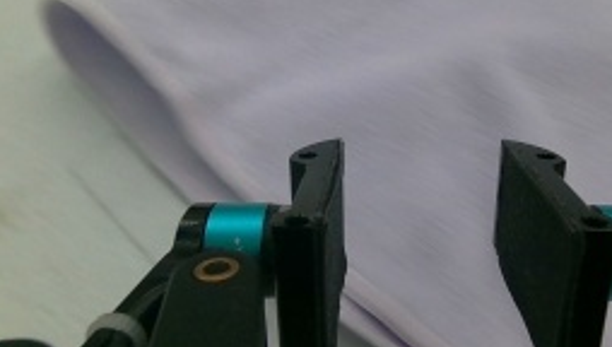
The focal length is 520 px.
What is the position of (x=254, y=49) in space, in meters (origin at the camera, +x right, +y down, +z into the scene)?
(-0.021, -0.052, 0.222)

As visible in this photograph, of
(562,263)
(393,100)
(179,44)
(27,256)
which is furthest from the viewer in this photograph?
(179,44)

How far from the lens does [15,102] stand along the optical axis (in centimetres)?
21.7

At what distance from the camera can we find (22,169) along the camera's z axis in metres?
0.198

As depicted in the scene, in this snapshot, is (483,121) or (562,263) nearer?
(562,263)

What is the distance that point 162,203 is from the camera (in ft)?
0.607

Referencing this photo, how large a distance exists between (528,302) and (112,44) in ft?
0.647

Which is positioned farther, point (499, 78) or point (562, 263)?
point (499, 78)

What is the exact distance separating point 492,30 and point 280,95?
9.6cm

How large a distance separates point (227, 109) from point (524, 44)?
4.94 inches

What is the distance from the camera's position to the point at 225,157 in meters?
0.190

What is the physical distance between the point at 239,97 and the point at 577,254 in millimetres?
157

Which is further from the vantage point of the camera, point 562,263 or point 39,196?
point 39,196

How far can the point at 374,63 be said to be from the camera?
0.212m

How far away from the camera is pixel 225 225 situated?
0.084 meters

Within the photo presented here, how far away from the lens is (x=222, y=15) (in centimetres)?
23.5

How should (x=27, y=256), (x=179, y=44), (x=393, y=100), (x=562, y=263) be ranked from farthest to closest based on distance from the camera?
1. (x=179, y=44)
2. (x=393, y=100)
3. (x=27, y=256)
4. (x=562, y=263)

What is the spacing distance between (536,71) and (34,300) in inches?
7.69

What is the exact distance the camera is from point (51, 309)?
16.8 cm

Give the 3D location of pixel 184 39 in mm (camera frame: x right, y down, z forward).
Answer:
(-51, -57, 228)

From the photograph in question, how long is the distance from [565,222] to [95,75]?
0.196 meters

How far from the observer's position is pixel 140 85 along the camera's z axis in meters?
0.216

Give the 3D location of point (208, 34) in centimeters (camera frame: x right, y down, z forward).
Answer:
(-4.1, -5.9, 22.9)
